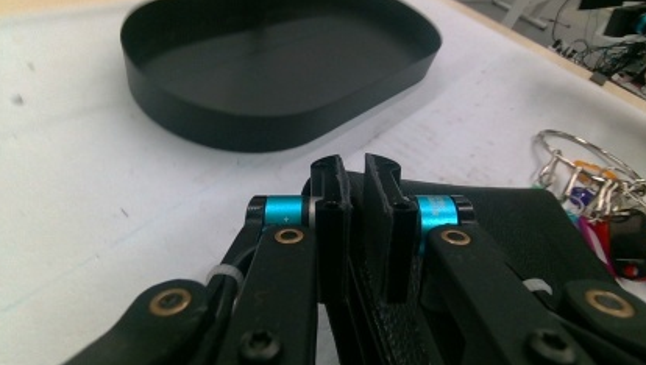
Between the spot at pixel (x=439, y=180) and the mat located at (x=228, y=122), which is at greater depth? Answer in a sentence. I'd go with the spot at pixel (x=439, y=180).
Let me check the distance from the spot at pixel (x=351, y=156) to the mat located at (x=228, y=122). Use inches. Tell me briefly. approx 3.3 inches
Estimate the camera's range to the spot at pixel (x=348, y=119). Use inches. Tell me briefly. About 9.8 inches.
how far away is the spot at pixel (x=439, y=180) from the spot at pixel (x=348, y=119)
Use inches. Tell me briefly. Looks like 3.1 inches.
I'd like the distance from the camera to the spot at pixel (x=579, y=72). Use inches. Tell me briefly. 19.6 inches, roughly.
